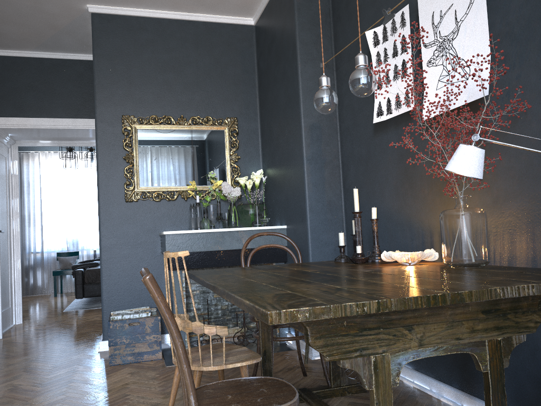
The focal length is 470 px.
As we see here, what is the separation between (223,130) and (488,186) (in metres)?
2.89

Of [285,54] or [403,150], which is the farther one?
[285,54]

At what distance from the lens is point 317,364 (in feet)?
10.5

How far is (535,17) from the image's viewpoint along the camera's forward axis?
1.82m

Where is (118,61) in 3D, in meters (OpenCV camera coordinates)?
(-1.36, -1.33, 4.18)

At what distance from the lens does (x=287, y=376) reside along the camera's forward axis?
2961 mm

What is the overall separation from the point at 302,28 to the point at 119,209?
2153mm

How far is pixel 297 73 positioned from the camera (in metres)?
3.50

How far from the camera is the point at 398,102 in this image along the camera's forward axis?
259 centimetres

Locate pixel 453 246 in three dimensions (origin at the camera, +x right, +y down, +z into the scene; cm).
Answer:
(72, 14, 185)

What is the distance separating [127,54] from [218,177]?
1370 millimetres

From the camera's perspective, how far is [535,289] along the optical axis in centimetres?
127

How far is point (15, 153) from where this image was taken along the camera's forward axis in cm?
577

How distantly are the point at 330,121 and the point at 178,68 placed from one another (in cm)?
166

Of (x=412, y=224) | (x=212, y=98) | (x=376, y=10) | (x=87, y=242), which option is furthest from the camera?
(x=87, y=242)

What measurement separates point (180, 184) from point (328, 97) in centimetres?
245

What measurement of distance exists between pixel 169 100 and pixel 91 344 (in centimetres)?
232

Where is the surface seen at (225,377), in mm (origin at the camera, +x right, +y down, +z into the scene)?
(-287, 1075, 3012)

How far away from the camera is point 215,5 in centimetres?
425

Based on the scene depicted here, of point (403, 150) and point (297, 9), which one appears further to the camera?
point (297, 9)

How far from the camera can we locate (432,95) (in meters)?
2.29

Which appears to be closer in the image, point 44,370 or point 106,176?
point 44,370

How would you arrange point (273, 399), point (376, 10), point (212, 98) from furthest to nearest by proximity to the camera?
1. point (212, 98)
2. point (376, 10)
3. point (273, 399)
